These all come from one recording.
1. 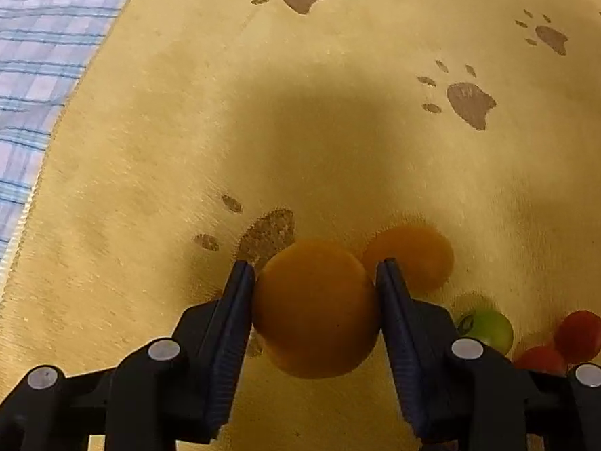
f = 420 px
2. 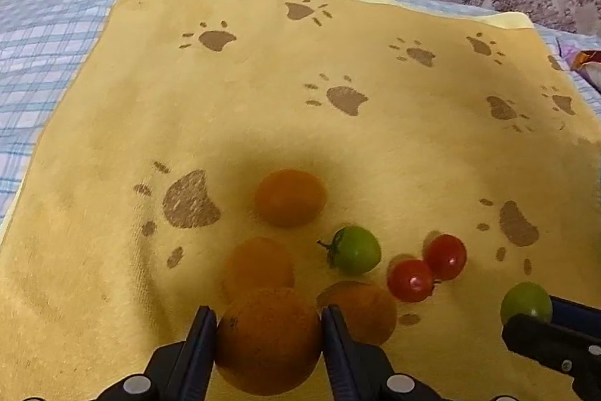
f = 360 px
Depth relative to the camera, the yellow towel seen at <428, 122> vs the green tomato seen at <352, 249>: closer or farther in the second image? Farther
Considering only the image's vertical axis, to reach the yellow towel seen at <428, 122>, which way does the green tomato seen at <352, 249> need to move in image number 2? Up
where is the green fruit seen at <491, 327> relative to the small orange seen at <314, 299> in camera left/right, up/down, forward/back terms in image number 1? Right: 79 mm; down: 37 mm; forward: 59 mm
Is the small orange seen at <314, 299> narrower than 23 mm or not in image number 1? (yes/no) No
